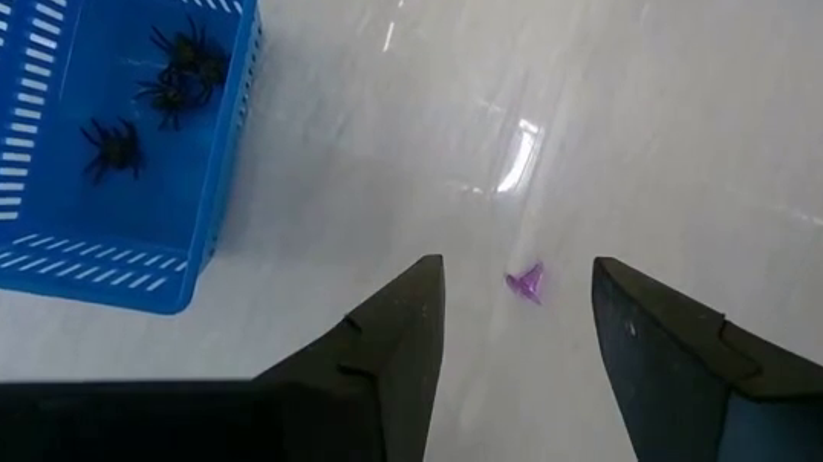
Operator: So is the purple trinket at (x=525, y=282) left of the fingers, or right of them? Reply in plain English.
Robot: That's right.
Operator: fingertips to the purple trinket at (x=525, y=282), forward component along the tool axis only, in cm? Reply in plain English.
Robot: Looks like 14.9 cm.
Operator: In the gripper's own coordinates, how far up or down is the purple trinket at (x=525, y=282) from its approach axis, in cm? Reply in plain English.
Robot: You'd move 8.8 cm down.
